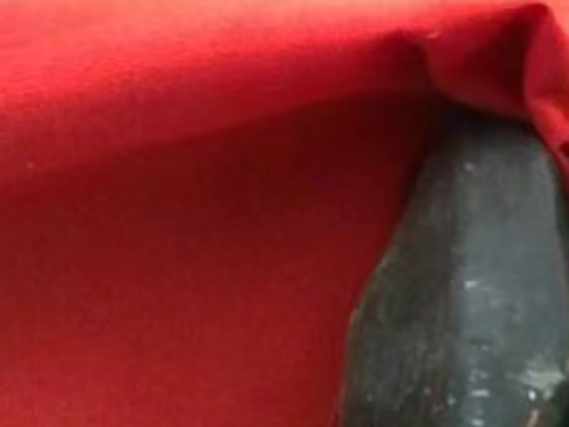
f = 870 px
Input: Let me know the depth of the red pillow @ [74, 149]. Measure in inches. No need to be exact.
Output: Approximately 3 in
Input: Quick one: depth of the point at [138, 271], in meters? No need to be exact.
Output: Approximately 0.09 m
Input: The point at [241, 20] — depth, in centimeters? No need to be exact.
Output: Approximately 8 cm
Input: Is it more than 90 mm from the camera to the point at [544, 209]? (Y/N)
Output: N
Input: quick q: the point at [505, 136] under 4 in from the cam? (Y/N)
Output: Y
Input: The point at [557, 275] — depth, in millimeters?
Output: Approximately 59 mm
